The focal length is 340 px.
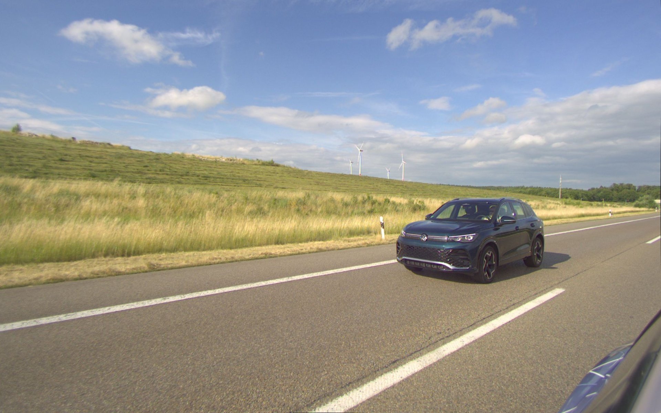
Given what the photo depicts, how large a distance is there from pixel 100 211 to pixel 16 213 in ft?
11.9

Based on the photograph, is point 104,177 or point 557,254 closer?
point 557,254

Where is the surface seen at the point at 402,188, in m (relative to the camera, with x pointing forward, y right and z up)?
(73.03, 16.34, 2.80)

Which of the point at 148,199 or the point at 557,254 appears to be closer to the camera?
the point at 557,254

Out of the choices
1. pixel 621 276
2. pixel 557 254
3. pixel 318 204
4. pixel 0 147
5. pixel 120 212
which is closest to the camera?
pixel 621 276

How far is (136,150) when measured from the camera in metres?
69.5

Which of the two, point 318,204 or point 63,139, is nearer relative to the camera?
point 318,204

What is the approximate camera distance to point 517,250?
7.27 m

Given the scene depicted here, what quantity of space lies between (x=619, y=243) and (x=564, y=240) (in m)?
1.71

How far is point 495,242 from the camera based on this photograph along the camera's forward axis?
6.85 meters

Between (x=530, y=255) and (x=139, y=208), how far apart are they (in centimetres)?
2036

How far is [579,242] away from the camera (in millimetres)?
13300

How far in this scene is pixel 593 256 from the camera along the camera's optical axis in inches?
388

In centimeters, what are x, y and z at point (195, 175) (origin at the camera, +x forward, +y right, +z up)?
(4413, -1684, 338)

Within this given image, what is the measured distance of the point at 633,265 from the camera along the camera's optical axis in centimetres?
827

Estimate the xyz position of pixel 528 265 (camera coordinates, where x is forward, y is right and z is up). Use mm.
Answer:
(8274, 4912, -1463)

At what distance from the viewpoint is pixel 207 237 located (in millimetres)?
12694

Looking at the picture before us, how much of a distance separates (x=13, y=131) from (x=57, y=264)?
2889 inches

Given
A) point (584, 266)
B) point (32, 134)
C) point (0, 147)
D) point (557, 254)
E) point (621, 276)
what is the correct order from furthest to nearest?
point (32, 134), point (0, 147), point (557, 254), point (584, 266), point (621, 276)

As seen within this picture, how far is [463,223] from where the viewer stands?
676 centimetres

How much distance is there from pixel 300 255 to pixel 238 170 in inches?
1986

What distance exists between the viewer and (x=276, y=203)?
31.9m

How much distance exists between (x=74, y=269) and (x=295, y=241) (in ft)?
25.8
